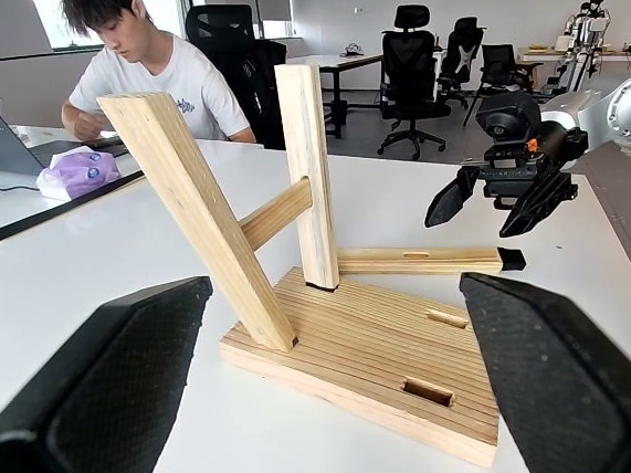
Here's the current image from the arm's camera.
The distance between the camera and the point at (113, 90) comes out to 1141 mm.
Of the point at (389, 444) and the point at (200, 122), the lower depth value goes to the point at (389, 444).
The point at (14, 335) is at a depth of 357 mm.
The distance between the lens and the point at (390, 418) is 237 mm.
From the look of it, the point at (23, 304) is 402 mm from the camera.
